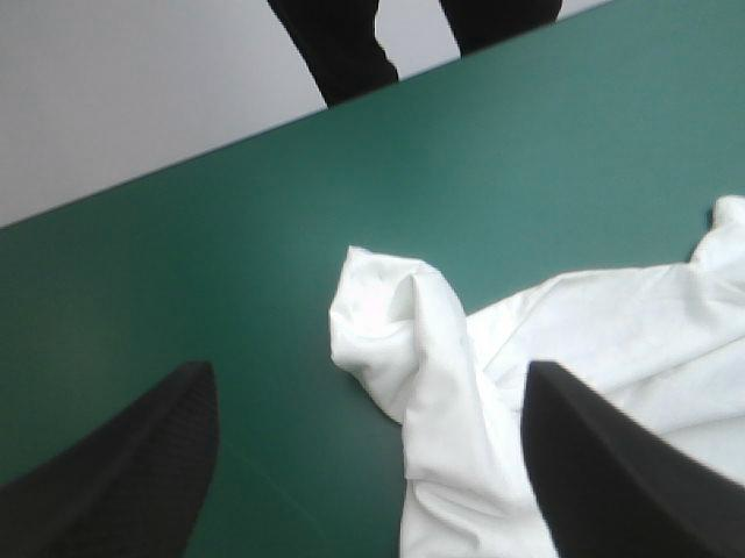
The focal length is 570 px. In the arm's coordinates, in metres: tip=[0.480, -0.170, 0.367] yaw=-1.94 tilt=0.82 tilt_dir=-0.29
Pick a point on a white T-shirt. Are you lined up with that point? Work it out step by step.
White T-shirt: at (653, 336)
Spot straight below the gripper: (412, 488)
Gap right in the image: about 0.166 m
Gap up in the image: about 0.090 m
Image right, in the arm's axes = (cos(yaw), sin(yaw)) = (cos(-1.94), sin(-1.94)) = (-0.361, -0.933)
Image up, in the arm's axes = (-sin(yaw), cos(yaw)) = (0.933, -0.361)
Move = gap right * image right + gap up * image up = 0.166 * (-0.361, -0.933) + 0.090 * (0.933, -0.361) = (0.024, -0.187) m
New position = tip + move = (0.480, -0.170) + (0.024, -0.187) = (0.504, -0.357) m
Length of the move = sqrt(0.024^2 + (-0.187)^2) = 0.189 m
Lined up (within 0.02 m)? 0.189 >= 0.02, so no
